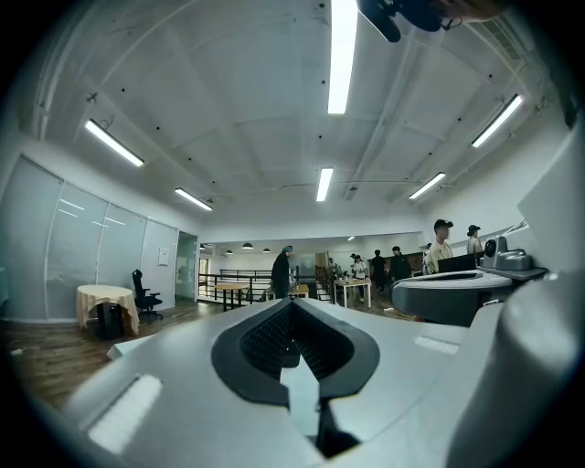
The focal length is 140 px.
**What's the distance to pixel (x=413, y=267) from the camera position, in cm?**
414.1 centimetres.

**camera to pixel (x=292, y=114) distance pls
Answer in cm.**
192.3 centimetres.

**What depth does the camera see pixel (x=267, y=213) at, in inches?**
179.5 inches.

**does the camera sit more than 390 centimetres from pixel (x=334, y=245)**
Yes.

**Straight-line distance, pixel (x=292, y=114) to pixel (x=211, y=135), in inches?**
63.9 inches.

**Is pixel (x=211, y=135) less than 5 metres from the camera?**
Yes.

